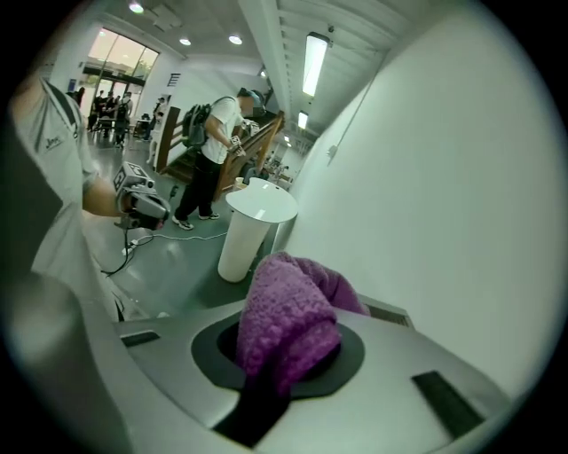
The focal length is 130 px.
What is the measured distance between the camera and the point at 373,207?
0.304m

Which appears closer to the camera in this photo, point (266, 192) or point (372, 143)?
point (372, 143)

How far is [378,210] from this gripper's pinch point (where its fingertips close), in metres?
0.302

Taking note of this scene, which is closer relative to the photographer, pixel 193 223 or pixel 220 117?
pixel 220 117

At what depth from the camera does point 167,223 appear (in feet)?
4.073

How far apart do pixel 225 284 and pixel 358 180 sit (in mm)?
1212

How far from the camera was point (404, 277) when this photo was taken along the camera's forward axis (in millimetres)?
157

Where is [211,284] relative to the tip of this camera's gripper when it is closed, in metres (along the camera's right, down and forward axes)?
(-0.605, 0.446, 0.892)

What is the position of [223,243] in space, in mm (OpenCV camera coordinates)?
(-698, 208, 1450)

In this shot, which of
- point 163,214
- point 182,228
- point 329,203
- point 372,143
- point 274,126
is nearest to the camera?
point 163,214

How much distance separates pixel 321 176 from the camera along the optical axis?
97.9 cm

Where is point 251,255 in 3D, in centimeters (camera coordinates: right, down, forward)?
(-25.4, 23.9, 101.5)

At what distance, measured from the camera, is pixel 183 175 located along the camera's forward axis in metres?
2.099

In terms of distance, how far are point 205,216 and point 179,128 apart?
1.880 meters

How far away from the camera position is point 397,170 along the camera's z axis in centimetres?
25.6

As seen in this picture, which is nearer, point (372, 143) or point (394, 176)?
point (394, 176)

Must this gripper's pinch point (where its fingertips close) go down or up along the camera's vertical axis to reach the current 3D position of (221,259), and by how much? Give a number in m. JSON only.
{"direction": "down", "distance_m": 0.231}

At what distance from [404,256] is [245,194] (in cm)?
96.8

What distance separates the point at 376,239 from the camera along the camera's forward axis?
0.251m

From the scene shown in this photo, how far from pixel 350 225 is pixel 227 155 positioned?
1998mm

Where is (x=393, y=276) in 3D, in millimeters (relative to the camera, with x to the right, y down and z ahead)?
(181, 84, 177)

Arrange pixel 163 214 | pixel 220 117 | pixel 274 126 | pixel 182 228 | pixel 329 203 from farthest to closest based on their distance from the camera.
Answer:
pixel 274 126 → pixel 182 228 → pixel 220 117 → pixel 329 203 → pixel 163 214

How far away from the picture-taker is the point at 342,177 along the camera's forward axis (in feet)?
1.932

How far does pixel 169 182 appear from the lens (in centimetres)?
196.3

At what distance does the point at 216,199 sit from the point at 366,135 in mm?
2194

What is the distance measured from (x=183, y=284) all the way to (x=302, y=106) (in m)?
3.875

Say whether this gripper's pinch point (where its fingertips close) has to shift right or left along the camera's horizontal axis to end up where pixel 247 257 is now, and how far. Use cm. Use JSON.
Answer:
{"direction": "left", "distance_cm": 27.6}
